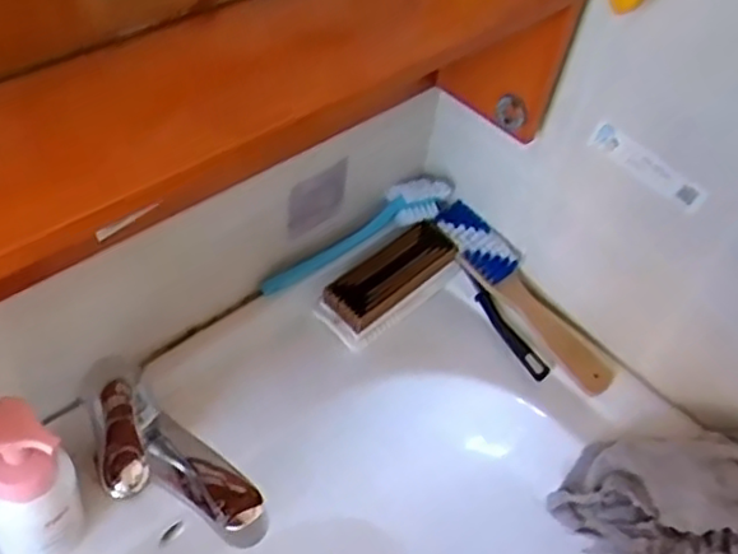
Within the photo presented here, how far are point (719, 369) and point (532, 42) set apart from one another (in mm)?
304

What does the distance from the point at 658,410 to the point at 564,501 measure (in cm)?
12.5

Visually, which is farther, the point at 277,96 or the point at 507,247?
the point at 507,247

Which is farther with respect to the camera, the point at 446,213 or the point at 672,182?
the point at 446,213

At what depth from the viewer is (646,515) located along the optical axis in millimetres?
623

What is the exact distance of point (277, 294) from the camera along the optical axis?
71.2 cm

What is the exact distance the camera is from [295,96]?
17.36 inches

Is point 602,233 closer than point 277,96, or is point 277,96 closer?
point 277,96

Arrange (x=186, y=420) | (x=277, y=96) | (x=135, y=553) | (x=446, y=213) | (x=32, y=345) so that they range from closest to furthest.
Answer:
(x=277, y=96)
(x=32, y=345)
(x=135, y=553)
(x=186, y=420)
(x=446, y=213)

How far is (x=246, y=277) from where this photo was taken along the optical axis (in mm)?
663

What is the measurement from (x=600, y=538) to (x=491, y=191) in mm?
321

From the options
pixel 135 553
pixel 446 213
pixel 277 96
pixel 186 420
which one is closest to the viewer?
pixel 277 96

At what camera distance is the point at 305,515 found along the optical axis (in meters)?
0.70

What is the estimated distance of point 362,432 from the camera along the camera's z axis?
2.331 ft

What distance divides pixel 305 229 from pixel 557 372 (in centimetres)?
26.5

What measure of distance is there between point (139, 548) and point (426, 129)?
45.5cm

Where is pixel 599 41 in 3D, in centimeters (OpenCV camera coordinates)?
(17.8, -18.2, 60.6)

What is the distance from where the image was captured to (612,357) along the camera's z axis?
723mm

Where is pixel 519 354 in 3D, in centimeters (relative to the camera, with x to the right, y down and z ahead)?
(14.4, 7.5, 74.3)

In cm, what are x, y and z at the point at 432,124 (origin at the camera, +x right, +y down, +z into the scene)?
(6.1, -14.7, 74.8)

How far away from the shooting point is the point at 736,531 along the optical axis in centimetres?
59.1

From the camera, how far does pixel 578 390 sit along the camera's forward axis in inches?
27.50

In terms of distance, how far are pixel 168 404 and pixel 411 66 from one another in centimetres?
37.6
